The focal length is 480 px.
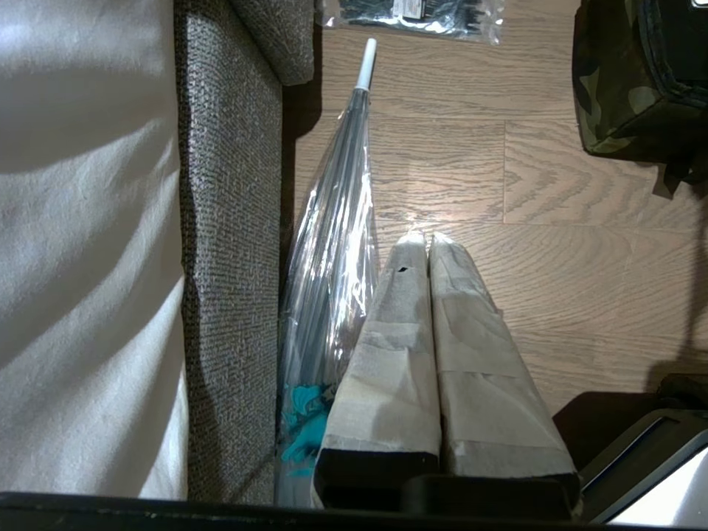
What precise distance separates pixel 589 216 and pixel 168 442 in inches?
21.04

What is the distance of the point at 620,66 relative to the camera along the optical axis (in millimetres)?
486

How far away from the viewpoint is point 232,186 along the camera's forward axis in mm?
345

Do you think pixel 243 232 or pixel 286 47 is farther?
pixel 286 47

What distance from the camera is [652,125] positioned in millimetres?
485

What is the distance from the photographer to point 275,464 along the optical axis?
1.742ft

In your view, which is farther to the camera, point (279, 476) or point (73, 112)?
point (279, 476)

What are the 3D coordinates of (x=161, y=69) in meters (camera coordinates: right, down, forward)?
(-0.100, -0.103, 0.259)

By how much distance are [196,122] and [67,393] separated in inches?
6.84

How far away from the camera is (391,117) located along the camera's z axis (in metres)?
0.61

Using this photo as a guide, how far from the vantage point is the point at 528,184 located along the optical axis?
0.60 metres

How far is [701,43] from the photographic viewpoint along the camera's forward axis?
17.09 inches

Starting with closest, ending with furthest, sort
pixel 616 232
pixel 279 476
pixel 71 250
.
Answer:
pixel 71 250 < pixel 279 476 < pixel 616 232

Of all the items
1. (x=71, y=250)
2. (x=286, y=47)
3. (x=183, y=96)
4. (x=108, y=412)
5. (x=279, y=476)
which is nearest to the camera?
(x=71, y=250)

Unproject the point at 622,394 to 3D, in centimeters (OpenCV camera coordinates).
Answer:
(34.0, 16.3, 58.5)

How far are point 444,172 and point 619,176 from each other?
0.22 metres

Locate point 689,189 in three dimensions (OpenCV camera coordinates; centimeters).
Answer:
(41.9, -9.5, 57.4)

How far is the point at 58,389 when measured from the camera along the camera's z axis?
19.2 centimetres

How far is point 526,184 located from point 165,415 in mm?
497

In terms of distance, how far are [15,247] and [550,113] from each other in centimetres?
58.8

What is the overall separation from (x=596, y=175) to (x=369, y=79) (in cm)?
30.9

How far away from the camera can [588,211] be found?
0.59m

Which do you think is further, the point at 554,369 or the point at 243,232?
the point at 554,369
